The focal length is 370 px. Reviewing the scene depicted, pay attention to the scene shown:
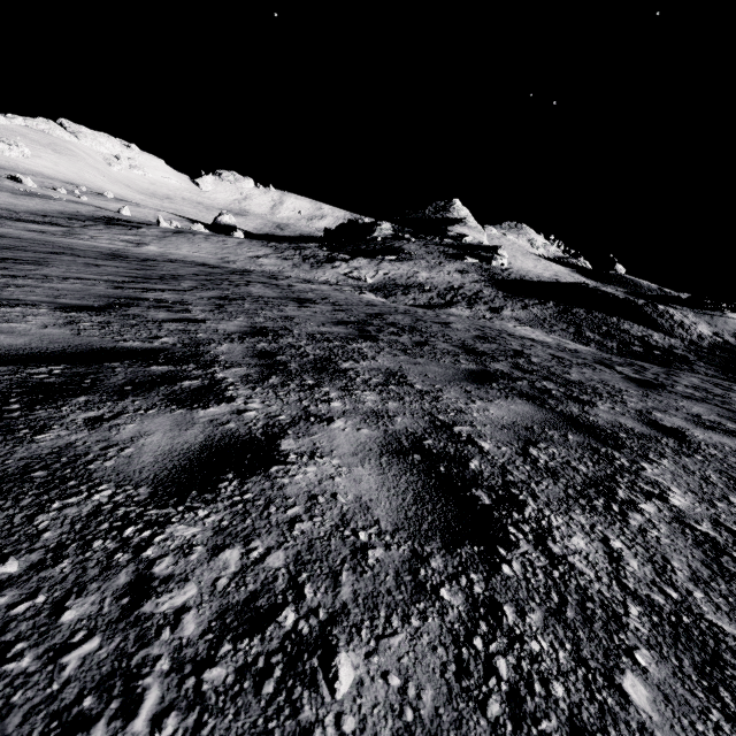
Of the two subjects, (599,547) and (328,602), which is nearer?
(328,602)

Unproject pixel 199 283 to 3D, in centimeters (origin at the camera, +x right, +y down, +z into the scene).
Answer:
(-496, -249, 1084)

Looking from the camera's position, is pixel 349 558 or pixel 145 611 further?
pixel 349 558

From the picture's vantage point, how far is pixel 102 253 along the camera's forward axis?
1581 cm

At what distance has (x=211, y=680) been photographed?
0.77 metres

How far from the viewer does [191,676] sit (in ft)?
2.52

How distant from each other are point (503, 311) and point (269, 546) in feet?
87.1

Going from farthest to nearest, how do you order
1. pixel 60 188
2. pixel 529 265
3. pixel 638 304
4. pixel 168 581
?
pixel 60 188, pixel 529 265, pixel 638 304, pixel 168 581

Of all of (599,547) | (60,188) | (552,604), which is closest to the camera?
(552,604)

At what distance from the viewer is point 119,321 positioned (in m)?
4.30

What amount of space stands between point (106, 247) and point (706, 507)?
82.9 feet

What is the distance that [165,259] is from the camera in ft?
64.2

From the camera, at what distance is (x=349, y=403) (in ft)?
9.04

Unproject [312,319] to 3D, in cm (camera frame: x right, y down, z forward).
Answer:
(-120, -105, 789)

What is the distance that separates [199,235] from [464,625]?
39401mm

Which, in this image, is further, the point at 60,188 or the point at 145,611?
the point at 60,188

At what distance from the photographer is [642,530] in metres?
1.68

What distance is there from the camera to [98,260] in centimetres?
1248

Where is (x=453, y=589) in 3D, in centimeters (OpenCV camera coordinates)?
(26, 68, 113)

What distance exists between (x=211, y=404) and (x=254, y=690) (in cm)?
173

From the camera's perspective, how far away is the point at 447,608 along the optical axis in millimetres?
1058

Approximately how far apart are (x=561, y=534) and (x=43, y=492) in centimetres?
195

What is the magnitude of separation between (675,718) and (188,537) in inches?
53.0
